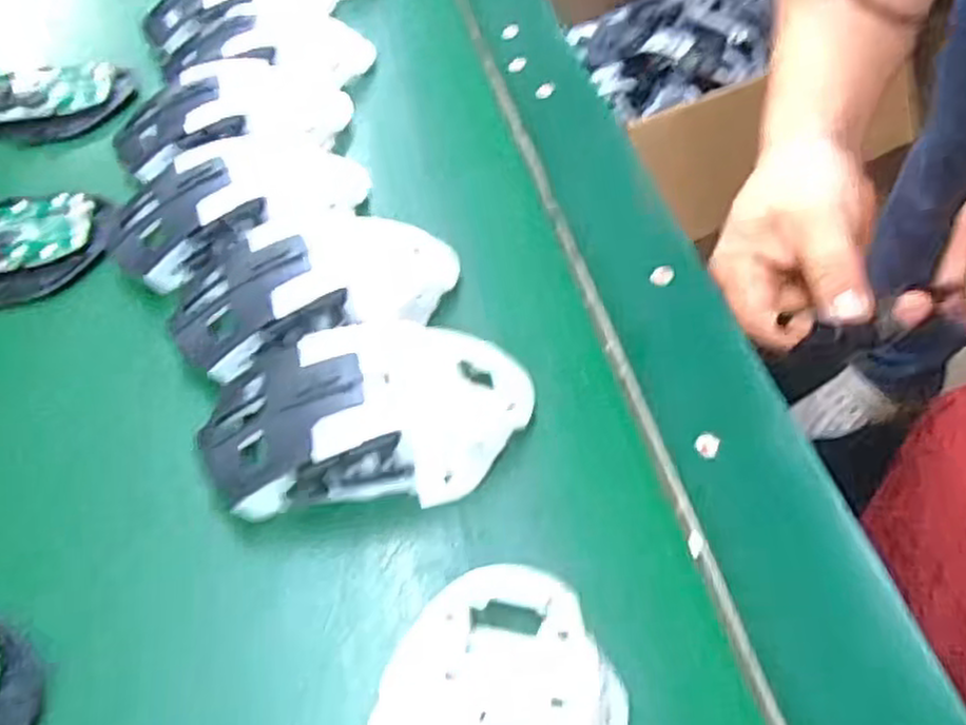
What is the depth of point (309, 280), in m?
0.303
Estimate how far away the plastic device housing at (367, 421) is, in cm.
27.7
